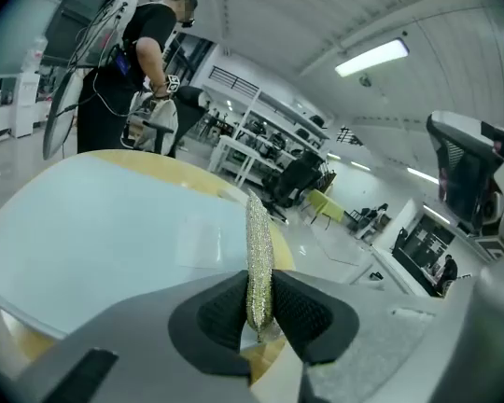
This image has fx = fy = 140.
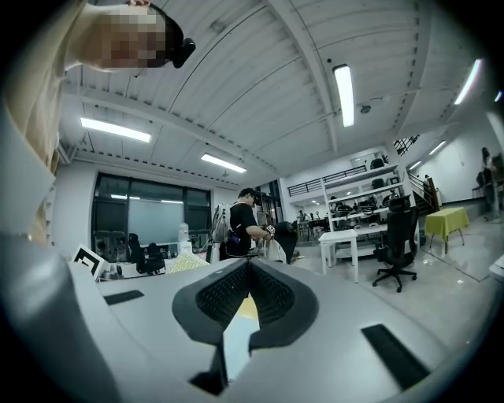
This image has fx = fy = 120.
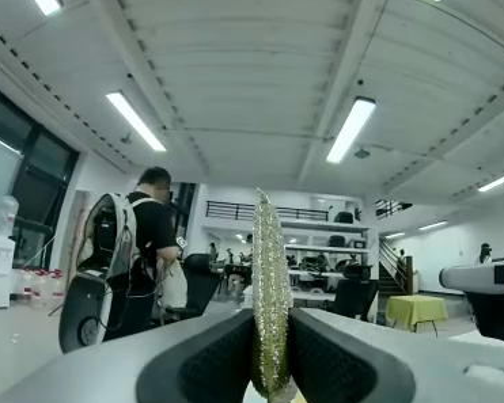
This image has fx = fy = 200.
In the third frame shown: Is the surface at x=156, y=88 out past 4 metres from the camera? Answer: No.
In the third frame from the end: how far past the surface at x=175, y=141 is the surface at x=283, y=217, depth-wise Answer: 1.20 metres behind.
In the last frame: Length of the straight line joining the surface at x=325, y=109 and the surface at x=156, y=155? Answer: Somewhere around 3.20 metres.
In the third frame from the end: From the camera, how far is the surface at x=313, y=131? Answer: Around 2.91 metres.
